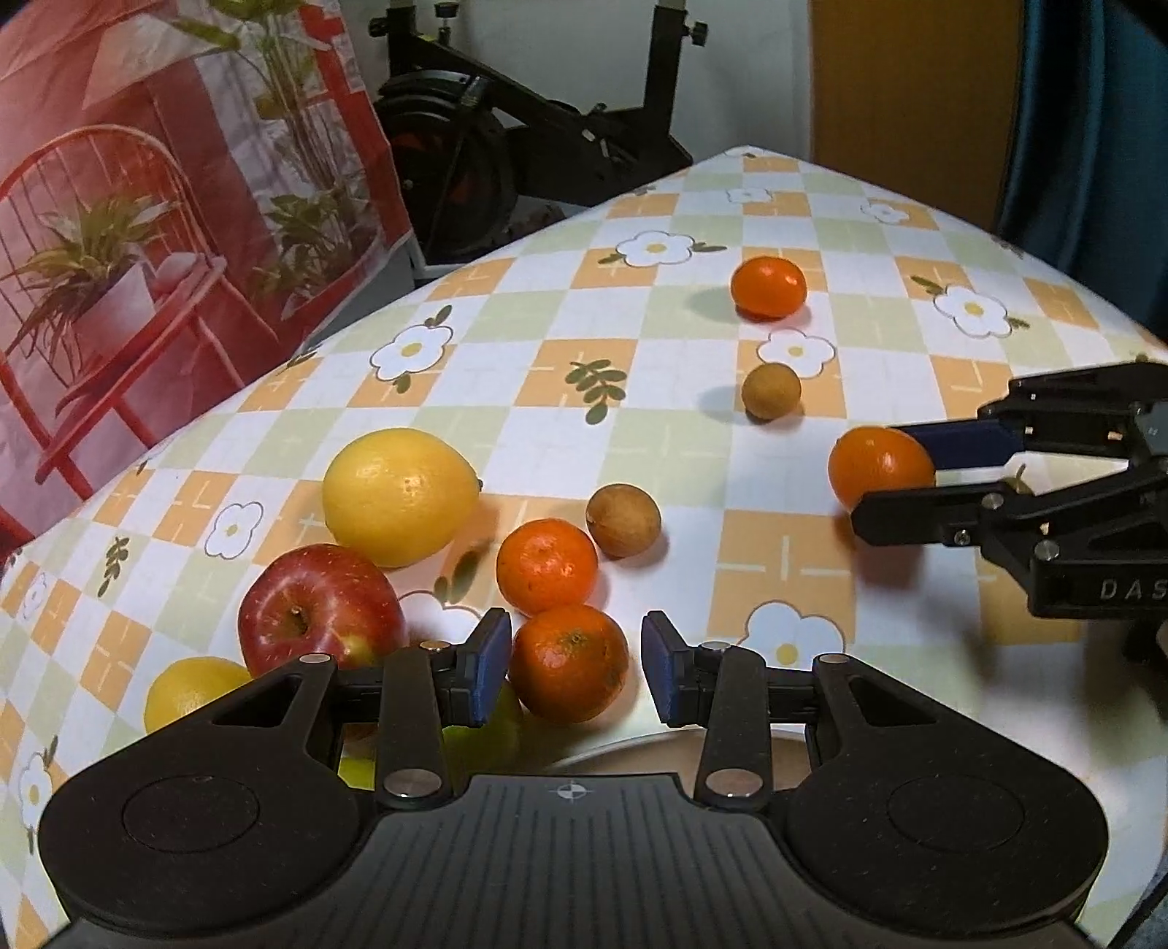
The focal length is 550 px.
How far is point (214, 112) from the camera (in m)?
0.57
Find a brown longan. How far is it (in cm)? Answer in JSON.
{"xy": [624, 519], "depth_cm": 19.7}
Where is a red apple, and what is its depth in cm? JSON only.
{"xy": [321, 612], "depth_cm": 15.6}
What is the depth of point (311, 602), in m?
0.16
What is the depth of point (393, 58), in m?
0.88
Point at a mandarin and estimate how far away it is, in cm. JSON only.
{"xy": [769, 286], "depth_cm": 26.6}
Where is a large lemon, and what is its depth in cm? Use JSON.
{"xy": [400, 495], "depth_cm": 19.7}
